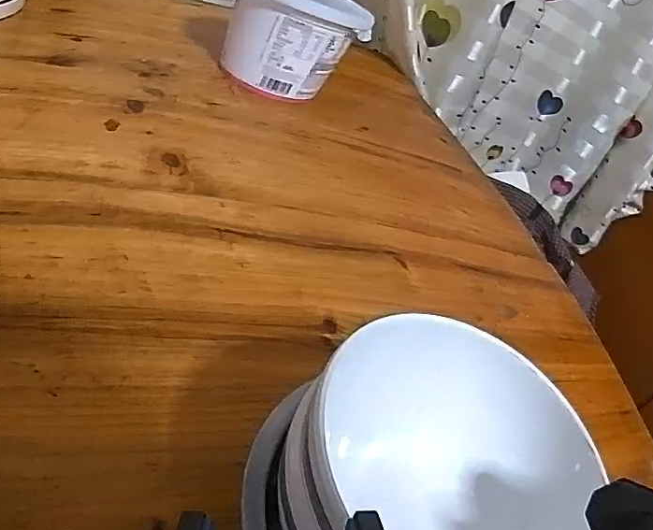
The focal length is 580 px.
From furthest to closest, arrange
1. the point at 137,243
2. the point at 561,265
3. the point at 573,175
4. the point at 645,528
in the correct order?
the point at 573,175 > the point at 561,265 > the point at 137,243 > the point at 645,528

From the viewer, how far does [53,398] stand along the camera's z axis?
191mm

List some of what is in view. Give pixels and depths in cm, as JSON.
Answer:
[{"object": "white plastic tub", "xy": [290, 34], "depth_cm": 41.8}, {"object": "white bowl", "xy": [456, 467], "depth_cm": 19.4}, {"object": "round wooden table", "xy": [53, 203], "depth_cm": 26.5}]

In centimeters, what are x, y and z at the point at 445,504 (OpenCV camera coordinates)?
(4.3, 8.1, 18.4)

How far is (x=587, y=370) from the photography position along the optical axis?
38.2cm

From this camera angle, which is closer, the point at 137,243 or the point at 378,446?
the point at 378,446

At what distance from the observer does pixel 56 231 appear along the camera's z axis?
25.2 cm

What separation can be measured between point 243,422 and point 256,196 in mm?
159

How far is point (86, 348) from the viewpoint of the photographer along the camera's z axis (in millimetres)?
214

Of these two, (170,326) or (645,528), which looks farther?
(170,326)

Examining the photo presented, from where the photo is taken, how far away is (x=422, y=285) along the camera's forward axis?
13.86 inches

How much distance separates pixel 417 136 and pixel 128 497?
448 millimetres

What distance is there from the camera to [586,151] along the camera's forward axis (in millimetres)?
947

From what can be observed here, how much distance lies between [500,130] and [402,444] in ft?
2.879

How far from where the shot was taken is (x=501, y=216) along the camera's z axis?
0.496 meters

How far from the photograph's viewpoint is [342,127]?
47.6 centimetres

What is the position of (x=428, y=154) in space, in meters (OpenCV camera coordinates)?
(0.093, -0.103, 0.519)

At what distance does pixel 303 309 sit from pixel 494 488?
0.440ft
